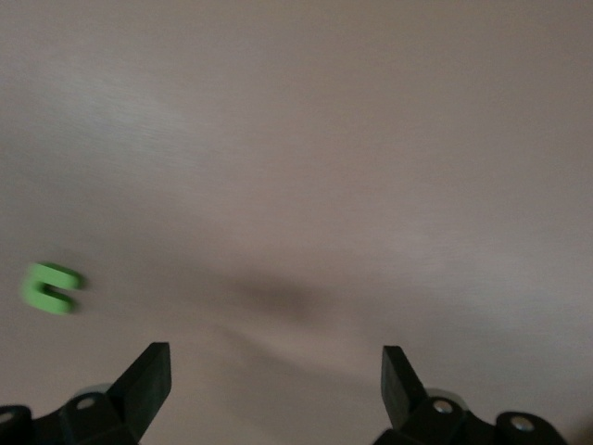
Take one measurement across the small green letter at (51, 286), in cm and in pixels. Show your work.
Real span ~ 2.6 cm
Edge pixels: (43, 309), (60, 265)
Apparent span = sqrt((60 - 43)**2 + (309 - 265)**2) = 47 px
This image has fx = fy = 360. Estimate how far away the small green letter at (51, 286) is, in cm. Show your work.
Depth = focal length * real span / apparent span = 360 * 2.6 / 47 = 19.9 cm
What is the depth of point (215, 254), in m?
0.206
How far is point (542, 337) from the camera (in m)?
0.219
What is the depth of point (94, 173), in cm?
20.1
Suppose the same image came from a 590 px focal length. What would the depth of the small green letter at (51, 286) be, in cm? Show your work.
Depth = focal length * real span / apparent span = 590 * 2.6 / 47 = 32.6 cm
